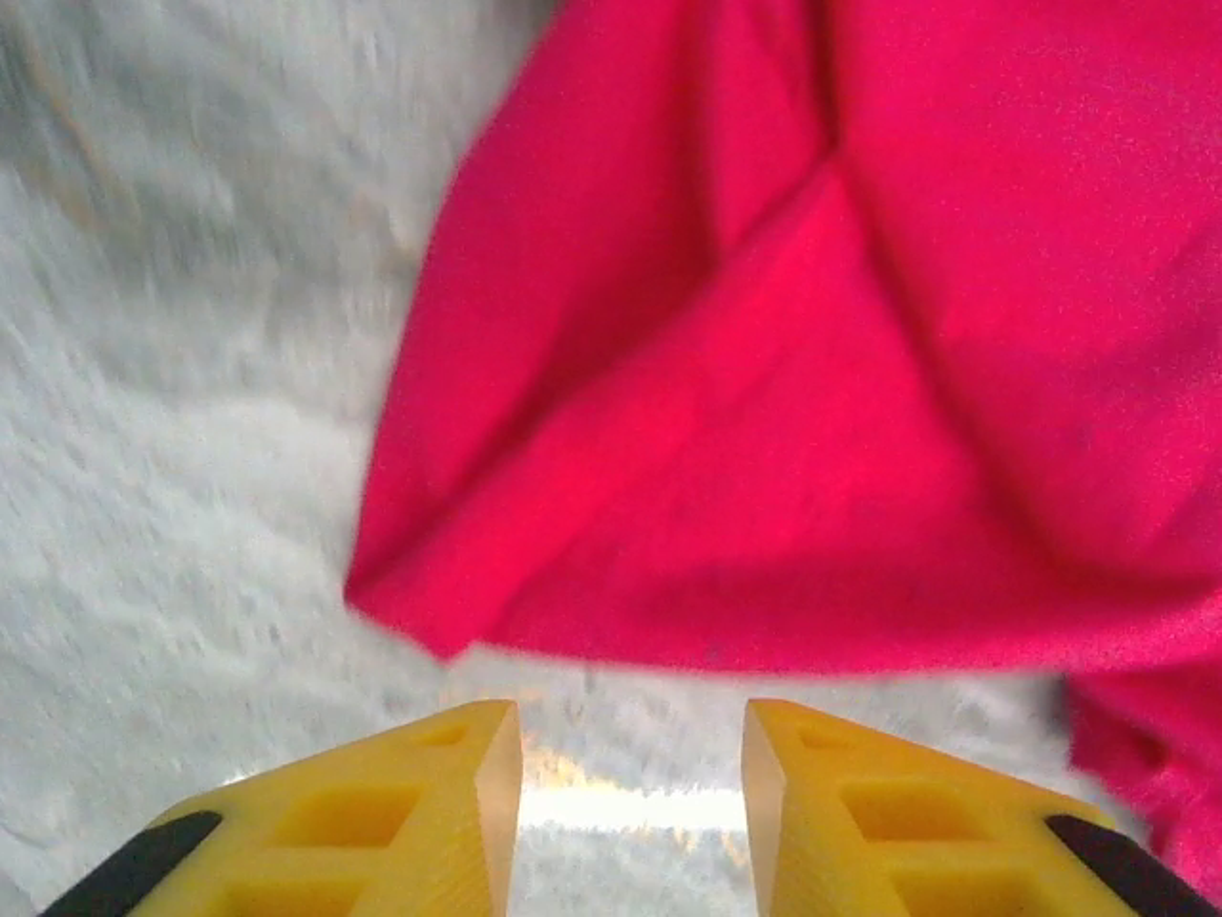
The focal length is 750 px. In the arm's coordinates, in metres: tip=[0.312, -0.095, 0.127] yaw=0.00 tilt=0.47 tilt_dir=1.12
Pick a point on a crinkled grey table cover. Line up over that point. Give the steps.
Crinkled grey table cover: pixel (226, 167)
Spot straight below the gripper: (547, 588)
Offset right in the picture ≈ -0.076 m
Offset up in the picture ≈ 0.104 m
Picture right, in the arm's axes = (cos(yaw), sin(yaw)) = (cos(0.00), sin(0.00)) = (1.000, 0.000)
Picture up, in the arm's axes = (-sin(yaw), cos(yaw)) = (0.000, 1.000)
Move = offset right × picture right + offset up × picture up = -0.076 × (1.000, 0.000) + 0.104 × (0.000, 1.000) = (-0.076, 0.104) m
New position = tip + move = (0.312, -0.095) + (-0.076, 0.104) = (0.236, 0.009) m
Distance to move = √((-0.076)² + 0.104²) = 0.129 m
Lined up before the move (within 0.02 m)? 0.129 ≥ 0.02, so no
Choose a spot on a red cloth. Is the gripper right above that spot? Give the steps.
Red cloth: pixel (812, 354)
Spot straight below the gripper: (547, 588)
Offset right in the picture ≈ 0.068 m
Offset up in the picture ≈ 0.059 m
Picture right, in the arm's axes = (cos(yaw), sin(yaw)) = (cos(0.00), sin(0.00)) = (1.000, 0.000)
Picture up, in the arm's axes = (-sin(yaw), cos(yaw)) = (0.000, 1.000)
Move = offset right × picture right + offset up × picture up = 0.068 × (1.000, 0.000) + 0.059 × (0.000, 1.000) = (0.068, 0.059) m
New position = tip + move = (0.312, -0.095) + (0.068, 0.059) = (0.380, -0.036) m
Distance to move = √(0.068² + 0.059²) = 0.090 m
Lined up (within 0.02 m)? 0.090 ≥ 0.02, so no
